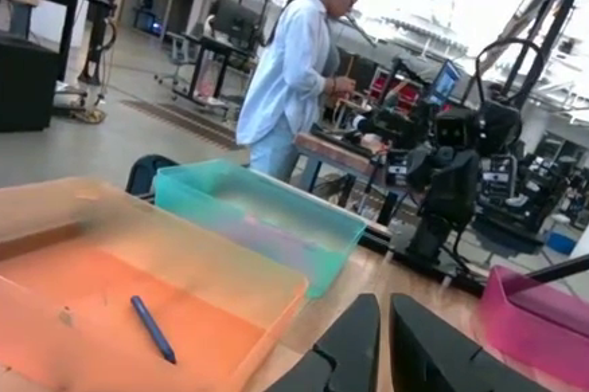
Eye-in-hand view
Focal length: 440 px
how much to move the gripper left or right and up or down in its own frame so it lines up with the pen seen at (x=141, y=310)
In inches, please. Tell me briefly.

You'd move 7.5 inches to the left and 5.1 inches down.

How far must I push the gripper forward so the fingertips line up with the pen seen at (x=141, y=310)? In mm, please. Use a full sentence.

Measured along the approach axis, the fingertips are short of the pen seen at (x=141, y=310) by 234 millimetres.

